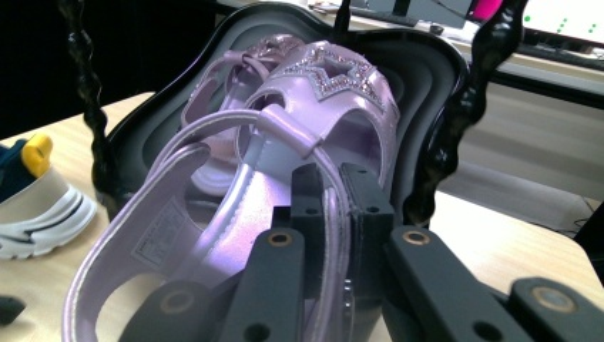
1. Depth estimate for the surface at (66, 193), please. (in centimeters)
30.8cm
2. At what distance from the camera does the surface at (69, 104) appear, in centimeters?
110.9cm
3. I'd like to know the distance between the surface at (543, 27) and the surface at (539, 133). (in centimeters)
45.0cm
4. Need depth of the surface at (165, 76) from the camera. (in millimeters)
1466mm
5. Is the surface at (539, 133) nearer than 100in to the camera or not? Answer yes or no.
yes
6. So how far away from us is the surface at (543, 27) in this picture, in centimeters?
130.6cm
